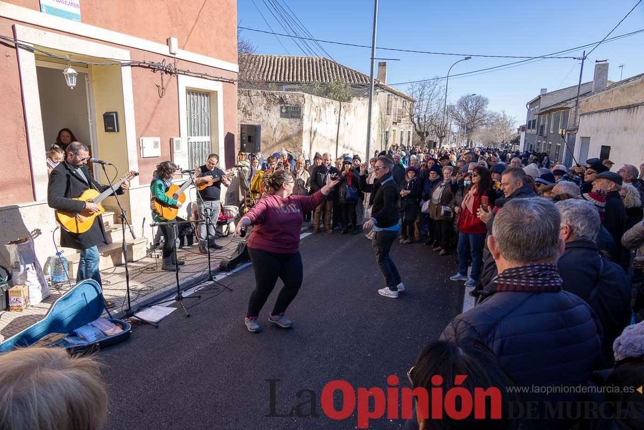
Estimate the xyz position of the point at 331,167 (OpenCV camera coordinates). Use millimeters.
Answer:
(230, -1149, 9625)

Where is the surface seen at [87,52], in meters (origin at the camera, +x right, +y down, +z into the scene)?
(-3.66, -2.53, 6.14)

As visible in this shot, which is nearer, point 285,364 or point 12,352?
point 12,352

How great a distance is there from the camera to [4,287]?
4.79 metres

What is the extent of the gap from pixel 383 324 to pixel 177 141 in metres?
5.84

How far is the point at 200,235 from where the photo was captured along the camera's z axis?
25.5 feet

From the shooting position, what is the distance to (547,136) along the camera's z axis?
117 ft

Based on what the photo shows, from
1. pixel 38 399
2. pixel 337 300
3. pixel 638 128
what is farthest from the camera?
pixel 638 128

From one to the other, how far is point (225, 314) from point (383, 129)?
2385 cm

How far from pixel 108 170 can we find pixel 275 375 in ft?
17.9

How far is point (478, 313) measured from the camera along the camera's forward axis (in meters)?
1.58

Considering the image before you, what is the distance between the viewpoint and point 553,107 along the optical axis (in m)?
31.1

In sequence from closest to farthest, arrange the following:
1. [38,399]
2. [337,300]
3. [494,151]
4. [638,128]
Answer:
[38,399] < [337,300] < [638,128] < [494,151]

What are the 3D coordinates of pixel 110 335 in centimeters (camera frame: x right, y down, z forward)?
(-217, 124, 405)

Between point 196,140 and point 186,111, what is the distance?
2.69 feet

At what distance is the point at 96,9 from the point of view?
6172 millimetres

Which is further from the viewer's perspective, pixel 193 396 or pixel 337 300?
pixel 337 300

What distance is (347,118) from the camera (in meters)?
18.6

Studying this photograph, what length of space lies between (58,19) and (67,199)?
2.90 m

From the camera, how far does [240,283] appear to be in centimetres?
595

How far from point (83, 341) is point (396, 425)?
3070mm

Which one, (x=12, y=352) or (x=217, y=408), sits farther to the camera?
(x=217, y=408)

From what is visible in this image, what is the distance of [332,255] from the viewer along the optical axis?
7504 millimetres
